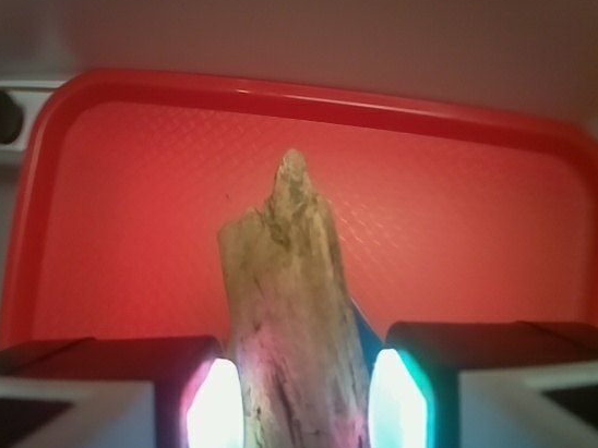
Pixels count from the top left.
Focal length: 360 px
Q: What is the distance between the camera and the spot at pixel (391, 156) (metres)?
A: 0.253 m.
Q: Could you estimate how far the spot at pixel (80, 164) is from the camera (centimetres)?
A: 25.2 cm.
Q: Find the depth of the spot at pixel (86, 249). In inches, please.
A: 9.7 in.
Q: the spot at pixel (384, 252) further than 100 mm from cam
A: Yep.
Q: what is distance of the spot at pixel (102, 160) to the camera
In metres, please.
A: 0.252 m.
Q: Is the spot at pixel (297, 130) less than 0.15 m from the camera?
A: Nope.
